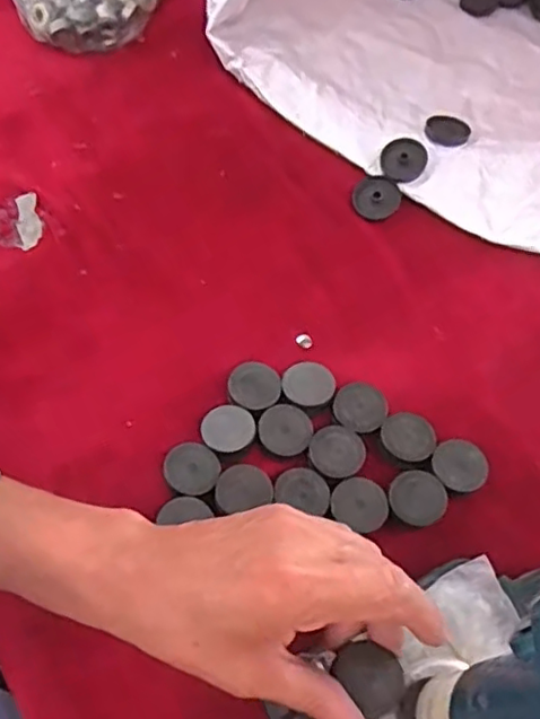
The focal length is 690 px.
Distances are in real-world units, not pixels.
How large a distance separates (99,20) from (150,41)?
48 mm

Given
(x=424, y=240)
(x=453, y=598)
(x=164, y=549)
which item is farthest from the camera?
(x=424, y=240)

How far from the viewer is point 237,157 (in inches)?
20.79

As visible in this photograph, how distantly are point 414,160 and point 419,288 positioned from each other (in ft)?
0.32

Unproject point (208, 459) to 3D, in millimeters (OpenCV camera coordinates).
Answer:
(-37, 61, 407)

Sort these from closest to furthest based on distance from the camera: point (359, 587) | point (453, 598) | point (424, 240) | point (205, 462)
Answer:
point (359, 587), point (453, 598), point (205, 462), point (424, 240)

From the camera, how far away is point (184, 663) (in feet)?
0.93

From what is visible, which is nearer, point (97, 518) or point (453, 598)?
point (97, 518)

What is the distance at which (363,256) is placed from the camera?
50.3 cm

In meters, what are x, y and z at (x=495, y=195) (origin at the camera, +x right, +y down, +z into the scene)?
(0.161, -0.116, 0.527)

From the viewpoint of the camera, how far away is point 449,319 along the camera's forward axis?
493 mm

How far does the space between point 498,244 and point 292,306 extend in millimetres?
158

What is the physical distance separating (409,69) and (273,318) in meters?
0.27

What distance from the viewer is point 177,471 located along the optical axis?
402mm

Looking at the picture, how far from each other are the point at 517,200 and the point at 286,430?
0.25m

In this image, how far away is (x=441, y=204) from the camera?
52.4cm

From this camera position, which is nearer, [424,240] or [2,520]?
[2,520]

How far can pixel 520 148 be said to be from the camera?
0.55m

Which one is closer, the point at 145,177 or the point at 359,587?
the point at 359,587

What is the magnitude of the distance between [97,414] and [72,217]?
0.16 m

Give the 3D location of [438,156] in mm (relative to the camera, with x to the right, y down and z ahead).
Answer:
(122, -147, 535)

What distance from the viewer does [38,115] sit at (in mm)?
557

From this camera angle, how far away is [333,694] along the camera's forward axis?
29.5 cm
